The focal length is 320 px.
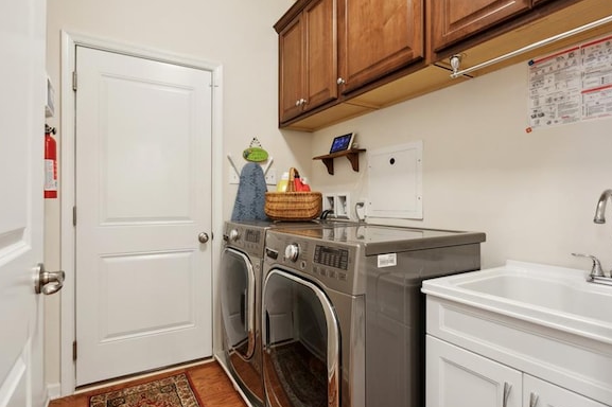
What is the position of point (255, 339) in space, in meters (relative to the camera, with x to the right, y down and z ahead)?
(-0.26, 0.68, 1.61)

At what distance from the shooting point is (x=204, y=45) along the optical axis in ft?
7.60

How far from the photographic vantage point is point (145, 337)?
209 centimetres

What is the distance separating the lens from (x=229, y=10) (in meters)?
2.40

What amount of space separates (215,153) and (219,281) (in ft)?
3.04

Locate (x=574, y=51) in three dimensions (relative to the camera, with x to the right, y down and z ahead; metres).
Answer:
(1.00, -0.57, 1.25)

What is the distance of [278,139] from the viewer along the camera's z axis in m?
2.61

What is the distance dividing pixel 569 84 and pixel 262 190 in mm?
1810

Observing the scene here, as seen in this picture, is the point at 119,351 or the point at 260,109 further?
the point at 260,109

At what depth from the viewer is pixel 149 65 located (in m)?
2.13

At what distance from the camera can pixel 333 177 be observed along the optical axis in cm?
252

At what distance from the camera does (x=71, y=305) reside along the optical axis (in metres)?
1.89

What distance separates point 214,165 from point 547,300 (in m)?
2.01

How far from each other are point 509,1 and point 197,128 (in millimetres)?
1865

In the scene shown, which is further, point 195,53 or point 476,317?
point 195,53

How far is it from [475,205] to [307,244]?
0.89 meters

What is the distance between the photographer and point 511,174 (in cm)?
144

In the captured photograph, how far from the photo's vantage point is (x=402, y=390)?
113cm

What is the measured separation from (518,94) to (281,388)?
162 cm

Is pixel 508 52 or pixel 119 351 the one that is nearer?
pixel 508 52

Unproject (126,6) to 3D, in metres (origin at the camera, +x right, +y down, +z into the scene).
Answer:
(-1.15, -1.26, 2.06)

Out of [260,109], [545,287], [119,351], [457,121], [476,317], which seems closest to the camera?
[476,317]

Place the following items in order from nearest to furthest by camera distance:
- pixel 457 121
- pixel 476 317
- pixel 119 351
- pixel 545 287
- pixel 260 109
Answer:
pixel 476 317 → pixel 545 287 → pixel 457 121 → pixel 119 351 → pixel 260 109
